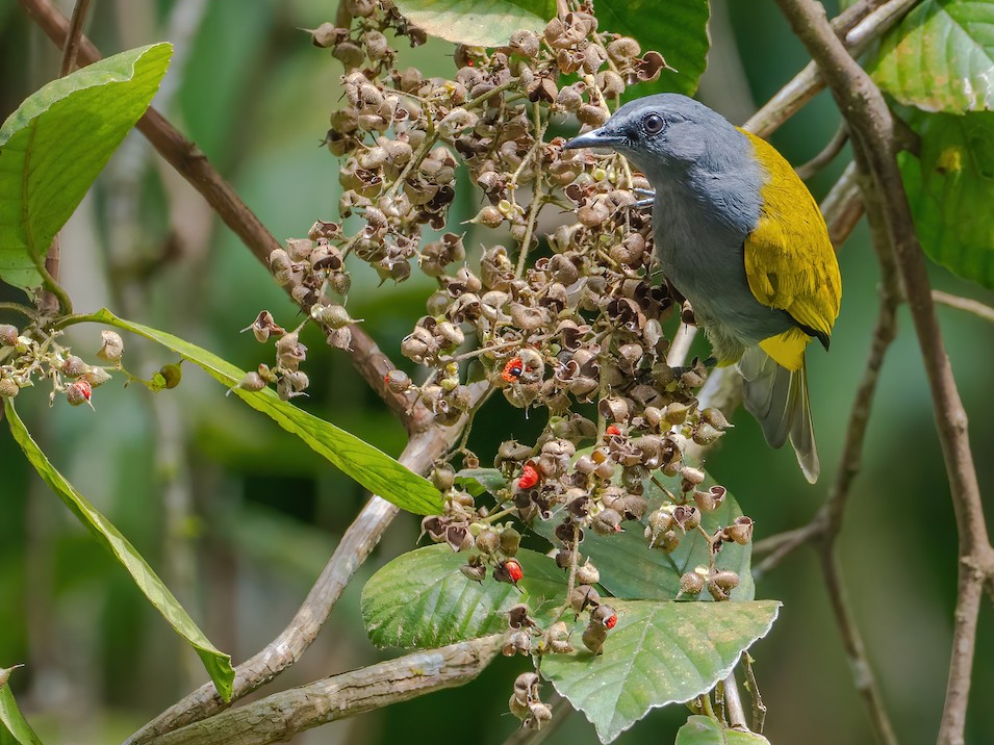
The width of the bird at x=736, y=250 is 0.060 metres.
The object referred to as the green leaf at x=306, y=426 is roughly 0.110 metres long.
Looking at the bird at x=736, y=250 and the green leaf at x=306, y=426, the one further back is the bird.
